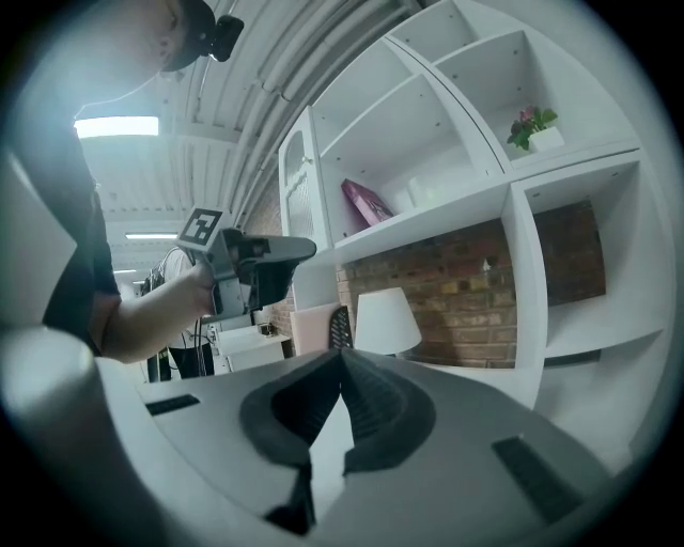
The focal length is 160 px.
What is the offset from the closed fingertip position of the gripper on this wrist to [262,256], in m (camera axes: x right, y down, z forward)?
(-0.094, -0.070, 0.086)

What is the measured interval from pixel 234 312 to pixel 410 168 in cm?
62.7

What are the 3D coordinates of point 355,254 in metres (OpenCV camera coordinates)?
(0.048, -0.057, 0.587)

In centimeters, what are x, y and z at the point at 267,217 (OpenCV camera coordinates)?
(-84.4, -60.1, 168.7)

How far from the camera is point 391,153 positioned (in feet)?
1.562

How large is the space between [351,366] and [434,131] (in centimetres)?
63.6

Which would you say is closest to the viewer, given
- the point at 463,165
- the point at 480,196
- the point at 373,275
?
the point at 480,196

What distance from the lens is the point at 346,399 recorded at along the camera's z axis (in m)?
0.094

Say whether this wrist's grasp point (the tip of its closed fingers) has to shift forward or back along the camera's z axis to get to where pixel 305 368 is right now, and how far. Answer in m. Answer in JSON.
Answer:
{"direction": "back", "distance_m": 0.027}

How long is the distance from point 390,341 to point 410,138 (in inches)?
24.29

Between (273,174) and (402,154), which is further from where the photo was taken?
(273,174)

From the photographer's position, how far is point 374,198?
0.530 meters

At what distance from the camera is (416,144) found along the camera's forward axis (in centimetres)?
43.4

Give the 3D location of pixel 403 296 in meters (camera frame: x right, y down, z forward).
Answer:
(0.185, 0.079, 0.468)

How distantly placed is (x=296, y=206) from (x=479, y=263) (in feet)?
2.148

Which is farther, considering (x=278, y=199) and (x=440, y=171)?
(x=278, y=199)

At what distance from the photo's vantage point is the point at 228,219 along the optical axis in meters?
0.183

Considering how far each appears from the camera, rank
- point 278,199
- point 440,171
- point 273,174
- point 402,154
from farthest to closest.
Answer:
point 273,174 > point 278,199 > point 402,154 > point 440,171

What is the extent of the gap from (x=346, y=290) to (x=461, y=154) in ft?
2.417

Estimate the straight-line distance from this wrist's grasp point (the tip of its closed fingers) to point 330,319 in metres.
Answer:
0.555

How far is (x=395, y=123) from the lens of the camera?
1.147 feet

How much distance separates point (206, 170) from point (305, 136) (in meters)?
2.140

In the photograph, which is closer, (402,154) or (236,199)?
(402,154)

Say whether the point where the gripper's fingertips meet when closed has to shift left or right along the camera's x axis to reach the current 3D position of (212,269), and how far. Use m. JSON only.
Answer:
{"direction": "left", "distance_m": 0.152}

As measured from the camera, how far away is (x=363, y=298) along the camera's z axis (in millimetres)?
496

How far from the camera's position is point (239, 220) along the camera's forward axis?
2.409 meters

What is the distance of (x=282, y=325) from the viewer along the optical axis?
4.955 ft
